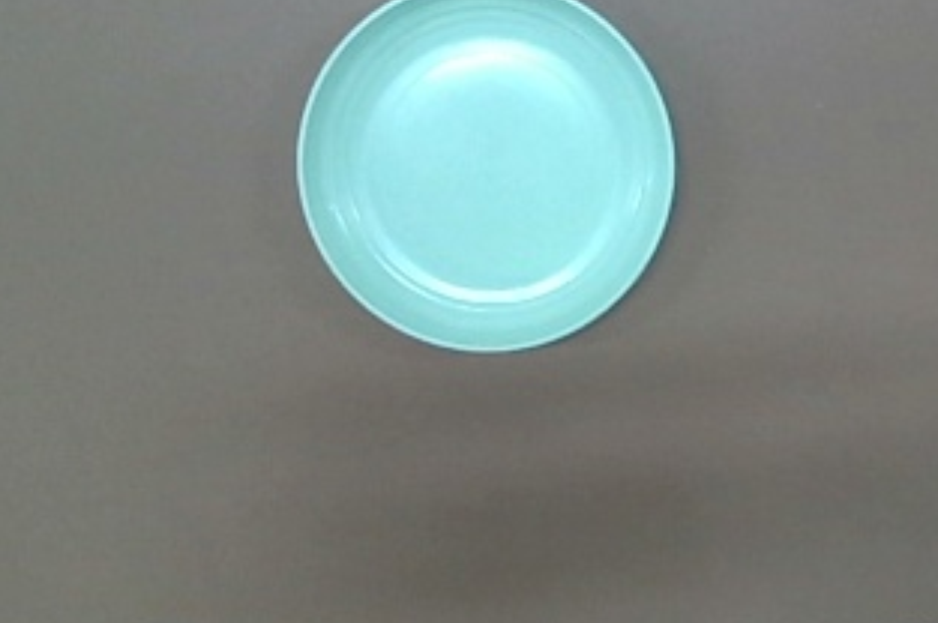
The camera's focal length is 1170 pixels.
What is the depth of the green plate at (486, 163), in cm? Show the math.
Physical size ≈ 19.8 cm
Edges: (298, 164), (675, 164)
Size in the image = 675 - 298 = 377 px
Depth = focal length × physical size / size in the image = 1170 × 19.8 / 377 = 61.4 cm
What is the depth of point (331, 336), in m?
0.64
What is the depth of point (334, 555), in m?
0.66
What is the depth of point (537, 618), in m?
0.67
